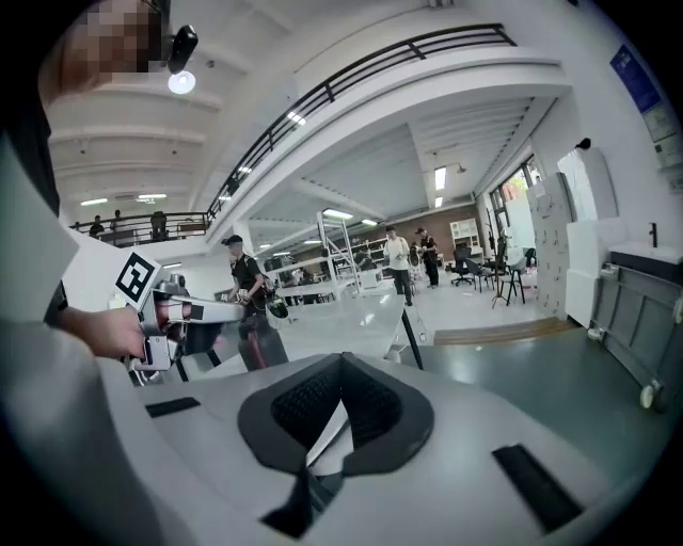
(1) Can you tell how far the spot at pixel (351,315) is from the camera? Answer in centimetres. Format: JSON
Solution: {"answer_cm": 93.5}
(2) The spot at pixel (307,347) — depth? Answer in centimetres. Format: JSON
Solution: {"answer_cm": 65.1}
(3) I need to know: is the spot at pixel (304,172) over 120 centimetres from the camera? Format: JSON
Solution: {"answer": true}
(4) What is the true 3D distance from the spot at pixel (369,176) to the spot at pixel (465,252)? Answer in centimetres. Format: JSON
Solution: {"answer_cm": 304.4}
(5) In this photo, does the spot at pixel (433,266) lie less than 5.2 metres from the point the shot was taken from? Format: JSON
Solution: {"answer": true}
